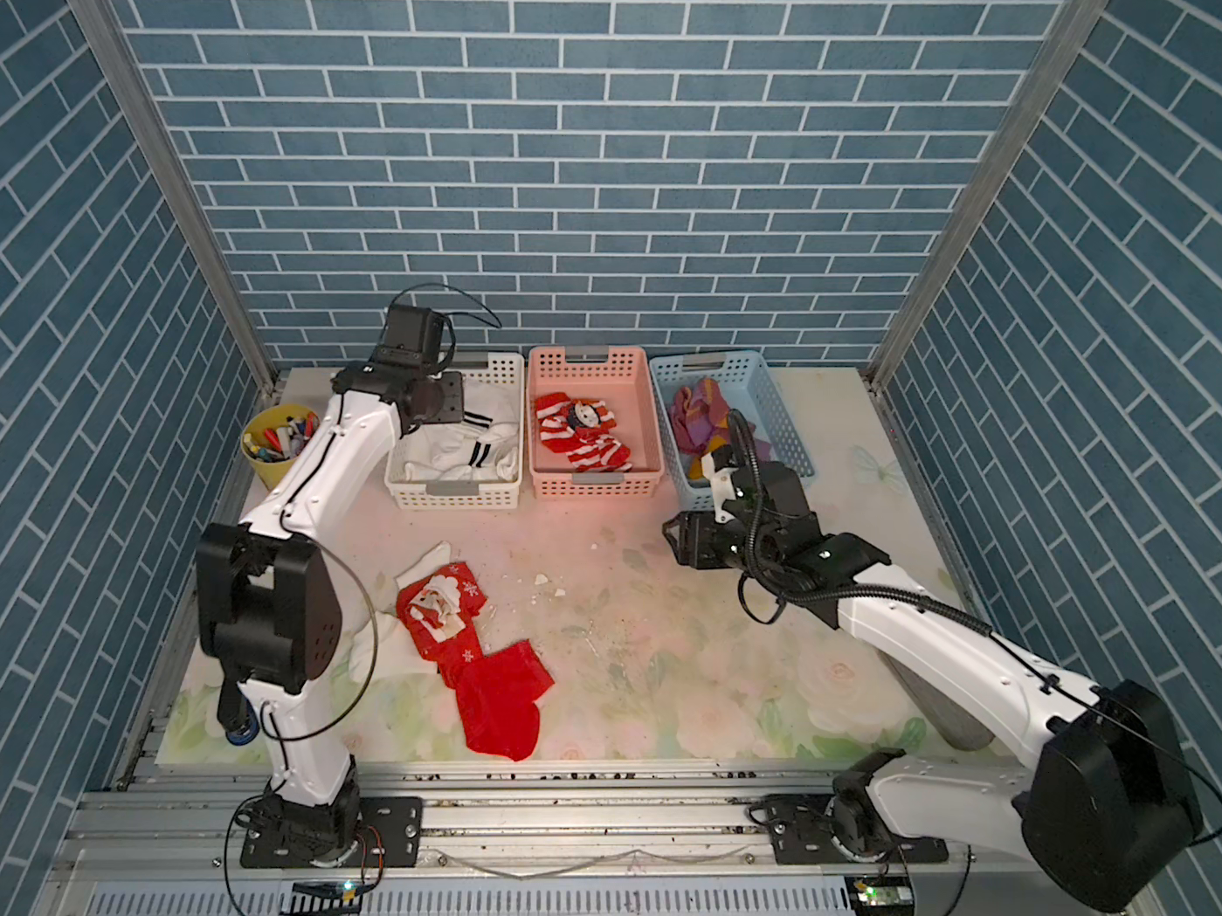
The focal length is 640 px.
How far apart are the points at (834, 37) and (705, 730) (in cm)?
90.2
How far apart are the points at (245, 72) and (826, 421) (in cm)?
107.6
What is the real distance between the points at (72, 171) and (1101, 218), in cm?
123.3
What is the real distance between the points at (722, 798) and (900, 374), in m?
0.847
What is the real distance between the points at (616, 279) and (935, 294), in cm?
54.8
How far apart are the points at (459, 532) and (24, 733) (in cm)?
55.8
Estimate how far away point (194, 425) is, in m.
1.038
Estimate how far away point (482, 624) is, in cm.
91.8
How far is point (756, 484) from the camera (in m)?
0.634
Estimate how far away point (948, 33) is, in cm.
81.5
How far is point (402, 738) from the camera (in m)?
0.825
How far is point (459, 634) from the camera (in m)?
0.871
